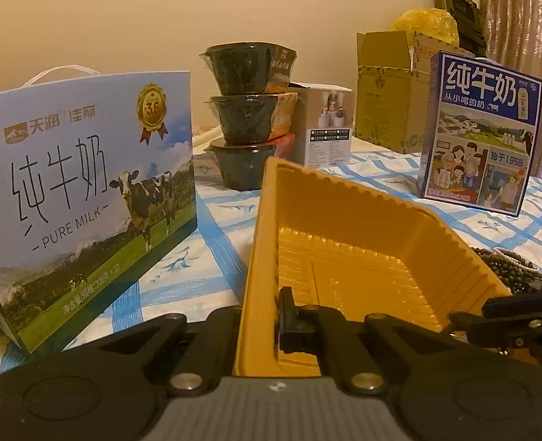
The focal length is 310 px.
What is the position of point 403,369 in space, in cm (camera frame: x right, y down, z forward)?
(3.2, 3.6, 6.3)

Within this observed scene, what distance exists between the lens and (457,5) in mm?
1272

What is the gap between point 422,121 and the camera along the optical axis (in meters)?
0.88

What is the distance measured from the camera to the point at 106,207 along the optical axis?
0.802ft

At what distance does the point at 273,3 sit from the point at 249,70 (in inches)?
33.74

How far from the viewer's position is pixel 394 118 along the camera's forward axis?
2.983 feet

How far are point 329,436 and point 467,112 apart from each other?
58.7cm

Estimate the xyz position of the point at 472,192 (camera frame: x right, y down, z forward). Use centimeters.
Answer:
(39.0, -5.4, 50.5)

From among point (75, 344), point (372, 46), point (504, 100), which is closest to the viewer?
point (75, 344)

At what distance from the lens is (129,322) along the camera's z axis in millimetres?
243

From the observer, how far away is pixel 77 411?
0.139 ft

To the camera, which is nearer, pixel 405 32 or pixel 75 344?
pixel 75 344

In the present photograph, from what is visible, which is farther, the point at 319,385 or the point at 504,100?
the point at 504,100

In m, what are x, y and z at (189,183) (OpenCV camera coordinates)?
(-0.100, -0.046, 0.371)

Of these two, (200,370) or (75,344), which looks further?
(75,344)

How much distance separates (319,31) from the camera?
1.16m

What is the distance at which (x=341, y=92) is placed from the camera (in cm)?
63.0

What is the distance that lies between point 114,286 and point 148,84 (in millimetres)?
197

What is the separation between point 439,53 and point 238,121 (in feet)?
1.27

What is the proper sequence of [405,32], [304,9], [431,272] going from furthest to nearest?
1. [304,9]
2. [405,32]
3. [431,272]

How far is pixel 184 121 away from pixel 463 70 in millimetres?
481

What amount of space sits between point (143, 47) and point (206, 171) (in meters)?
0.69

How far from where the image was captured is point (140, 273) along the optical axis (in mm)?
301
